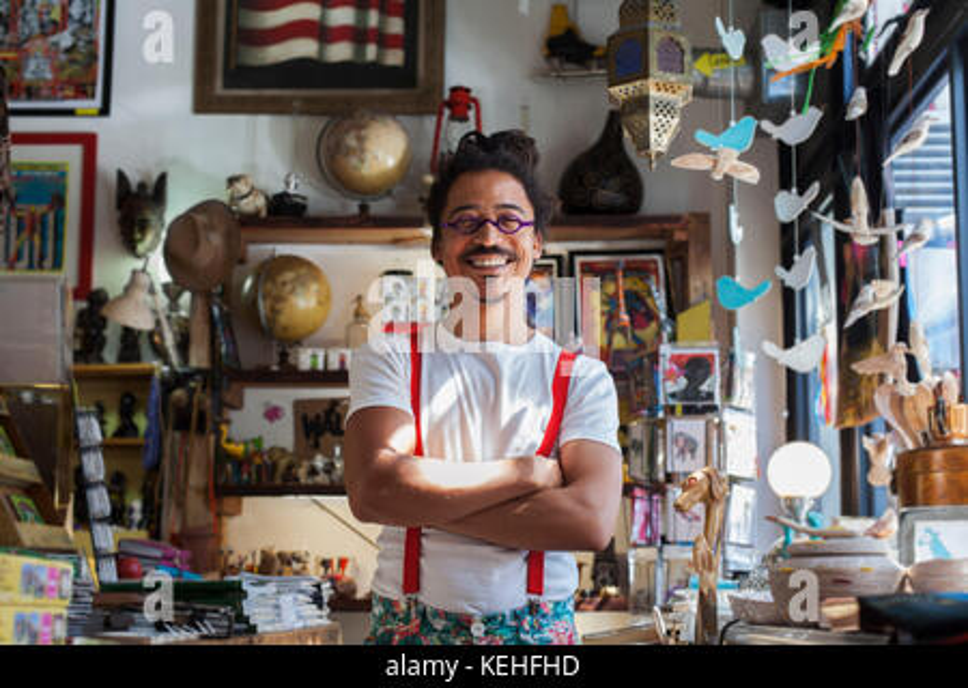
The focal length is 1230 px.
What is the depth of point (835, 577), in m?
1.611
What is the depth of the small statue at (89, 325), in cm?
589.1
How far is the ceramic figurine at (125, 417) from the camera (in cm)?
588.7
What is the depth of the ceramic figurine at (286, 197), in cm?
584.2
